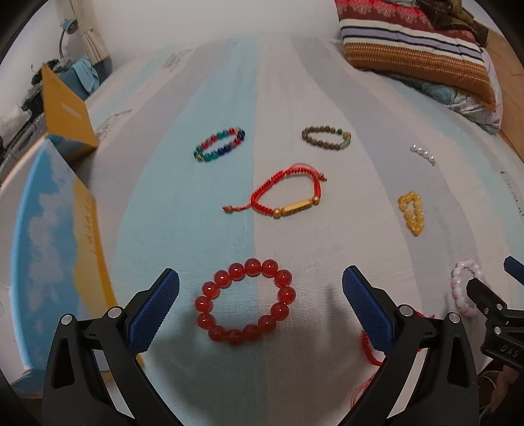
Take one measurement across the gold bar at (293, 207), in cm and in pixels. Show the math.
True size ~ 3.1 cm
Endpoints: (281, 212), (312, 202)
Apparent size = sqrt((312 - 281)**2 + (212 - 202)**2) = 33 px
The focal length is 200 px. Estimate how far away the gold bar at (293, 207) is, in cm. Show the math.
Depth = focal length * true size / apparent size = 200 * 3.1 / 33 = 18.8 cm
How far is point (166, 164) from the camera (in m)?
0.239
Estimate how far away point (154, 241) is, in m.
0.176
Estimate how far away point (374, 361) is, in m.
0.108
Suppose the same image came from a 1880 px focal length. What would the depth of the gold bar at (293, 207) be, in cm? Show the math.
Depth = focal length * true size / apparent size = 1880 * 3.1 / 33 = 176.6 cm
